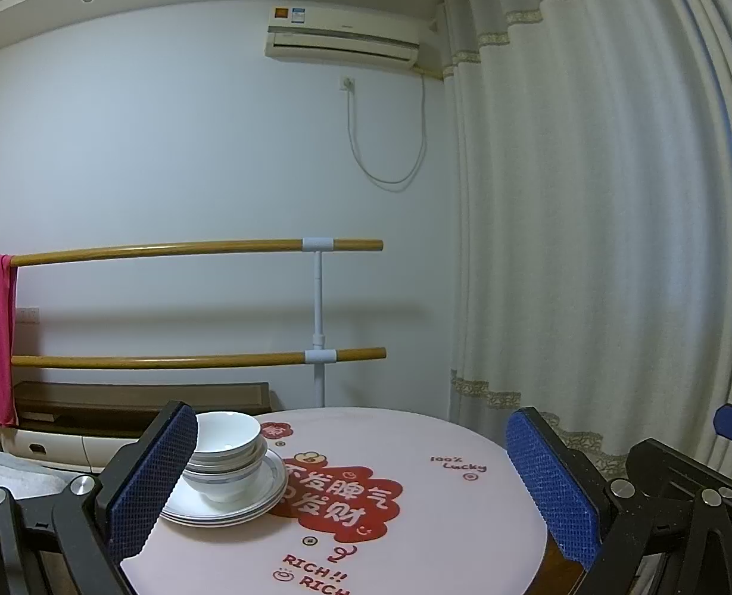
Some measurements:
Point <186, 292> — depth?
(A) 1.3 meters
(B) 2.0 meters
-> (B)
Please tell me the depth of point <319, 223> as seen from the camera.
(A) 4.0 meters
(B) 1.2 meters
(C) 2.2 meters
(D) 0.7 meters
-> (C)
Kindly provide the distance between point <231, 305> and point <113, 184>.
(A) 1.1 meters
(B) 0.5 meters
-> (A)
